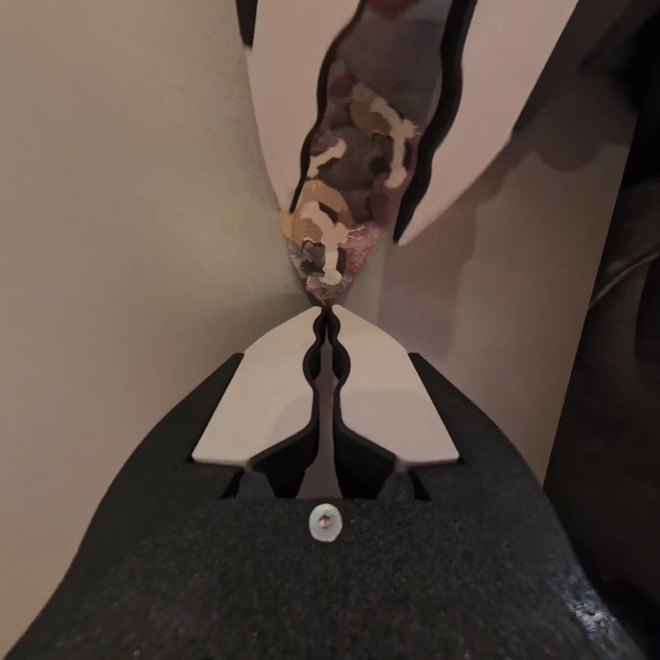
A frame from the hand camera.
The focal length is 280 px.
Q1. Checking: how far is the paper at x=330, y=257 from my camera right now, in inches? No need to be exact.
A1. 6

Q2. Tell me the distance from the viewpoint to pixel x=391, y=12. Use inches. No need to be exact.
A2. 7

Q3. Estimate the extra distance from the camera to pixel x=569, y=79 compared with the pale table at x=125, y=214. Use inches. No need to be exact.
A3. 2

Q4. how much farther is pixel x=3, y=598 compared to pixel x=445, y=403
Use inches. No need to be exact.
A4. 2

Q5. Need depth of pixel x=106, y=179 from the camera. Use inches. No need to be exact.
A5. 6

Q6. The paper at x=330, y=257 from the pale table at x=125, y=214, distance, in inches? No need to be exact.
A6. 4

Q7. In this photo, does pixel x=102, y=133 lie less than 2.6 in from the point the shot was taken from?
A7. no

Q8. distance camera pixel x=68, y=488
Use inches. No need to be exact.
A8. 6

